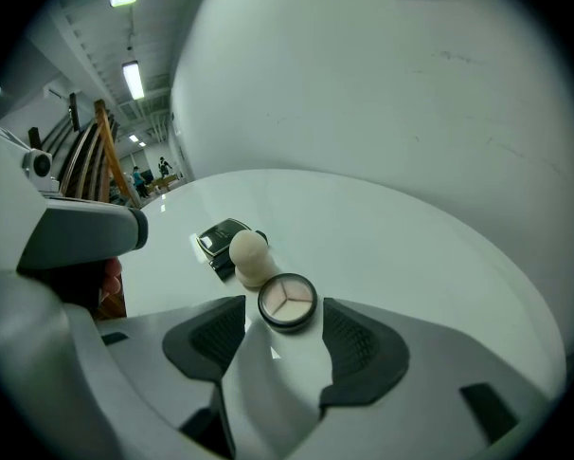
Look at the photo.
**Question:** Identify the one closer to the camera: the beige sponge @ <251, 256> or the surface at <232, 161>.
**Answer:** The beige sponge @ <251, 256>

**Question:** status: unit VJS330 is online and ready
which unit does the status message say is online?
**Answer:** it says unit VJS330 is online.

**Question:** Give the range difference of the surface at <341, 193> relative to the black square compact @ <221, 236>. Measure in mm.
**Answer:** 117 mm

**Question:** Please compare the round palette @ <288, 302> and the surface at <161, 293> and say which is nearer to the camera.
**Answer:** The round palette @ <288, 302>

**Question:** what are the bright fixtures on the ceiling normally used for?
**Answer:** lighting up the room

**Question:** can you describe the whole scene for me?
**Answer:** a gripper with dark ridged pads is reaching over a white table with a few small items on it, including a round case with a pale, three-part top. a plain pale wall runs behind the table. off to the left there's a long room with ceiling lights and people in the distance.

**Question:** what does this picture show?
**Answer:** a close-up view of a gripper over a white surface with some small cosmetic-looking items on it.

